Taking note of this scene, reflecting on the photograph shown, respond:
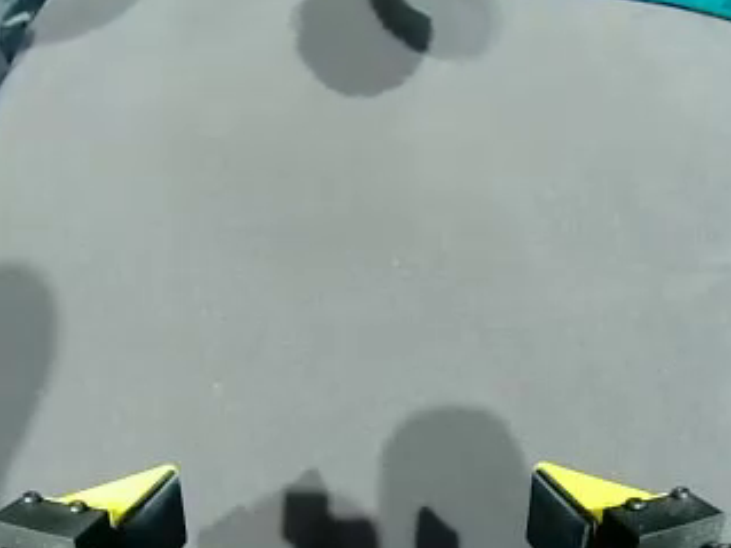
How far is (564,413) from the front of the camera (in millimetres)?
237

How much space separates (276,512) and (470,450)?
103 millimetres

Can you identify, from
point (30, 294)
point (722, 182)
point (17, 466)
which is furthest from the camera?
point (722, 182)

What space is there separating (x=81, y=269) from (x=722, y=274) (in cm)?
43.6

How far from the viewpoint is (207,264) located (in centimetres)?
27.8

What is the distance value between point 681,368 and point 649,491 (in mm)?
79

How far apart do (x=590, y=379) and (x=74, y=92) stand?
457 millimetres

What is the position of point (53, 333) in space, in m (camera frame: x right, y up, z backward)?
(-0.195, -0.035, -0.258)

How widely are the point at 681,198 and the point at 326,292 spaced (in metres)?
0.267

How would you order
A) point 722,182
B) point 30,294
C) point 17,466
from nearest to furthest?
1. point 17,466
2. point 30,294
3. point 722,182

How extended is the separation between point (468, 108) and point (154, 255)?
0.238 m

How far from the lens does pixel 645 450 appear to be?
8.88 inches

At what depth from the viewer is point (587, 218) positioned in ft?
0.959

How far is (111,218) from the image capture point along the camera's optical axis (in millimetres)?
295

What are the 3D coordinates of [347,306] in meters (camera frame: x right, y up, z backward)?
(-0.010, -0.017, -0.266)

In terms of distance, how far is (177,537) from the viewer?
9.7 centimetres

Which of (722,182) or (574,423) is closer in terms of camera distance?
(574,423)

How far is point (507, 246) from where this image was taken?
0.283 meters

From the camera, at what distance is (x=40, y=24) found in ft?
1.394

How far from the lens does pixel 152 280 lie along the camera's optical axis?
27.4cm

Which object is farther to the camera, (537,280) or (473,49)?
(473,49)

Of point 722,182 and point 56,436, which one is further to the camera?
point 722,182

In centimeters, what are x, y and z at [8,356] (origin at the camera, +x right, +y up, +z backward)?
(-23.2, -5.0, -25.0)
